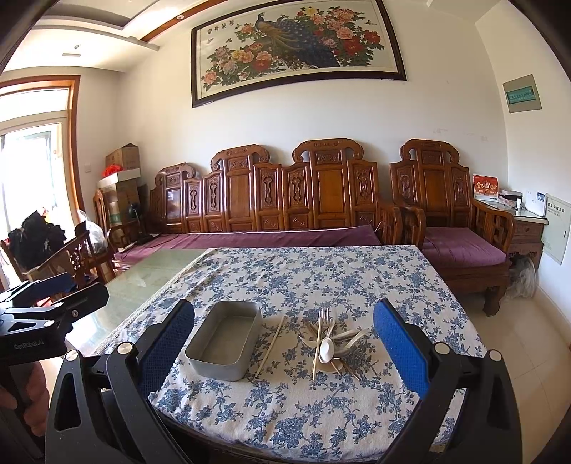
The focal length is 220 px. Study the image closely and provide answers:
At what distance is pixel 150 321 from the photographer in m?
0.535

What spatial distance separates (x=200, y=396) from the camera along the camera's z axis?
0.317 meters

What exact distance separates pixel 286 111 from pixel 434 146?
1160 millimetres

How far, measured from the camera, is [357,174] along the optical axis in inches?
56.94

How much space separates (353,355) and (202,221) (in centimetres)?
169.0

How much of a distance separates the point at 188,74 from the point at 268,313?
2177 mm

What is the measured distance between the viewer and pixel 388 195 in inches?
58.85

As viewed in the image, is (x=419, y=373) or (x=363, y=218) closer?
(x=419, y=373)

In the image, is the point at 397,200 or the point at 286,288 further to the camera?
the point at 397,200

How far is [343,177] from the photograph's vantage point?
1.473m

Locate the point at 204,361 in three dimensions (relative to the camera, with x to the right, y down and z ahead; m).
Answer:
(-0.174, 0.261, 0.404)

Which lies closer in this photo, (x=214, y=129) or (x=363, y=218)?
(x=363, y=218)

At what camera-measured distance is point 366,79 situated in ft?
4.051

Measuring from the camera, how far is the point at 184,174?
1796mm

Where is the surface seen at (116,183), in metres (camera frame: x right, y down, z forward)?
(-1.596, -0.541, 1.587)

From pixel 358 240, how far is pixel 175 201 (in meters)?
1.622

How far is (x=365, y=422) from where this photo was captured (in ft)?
0.801

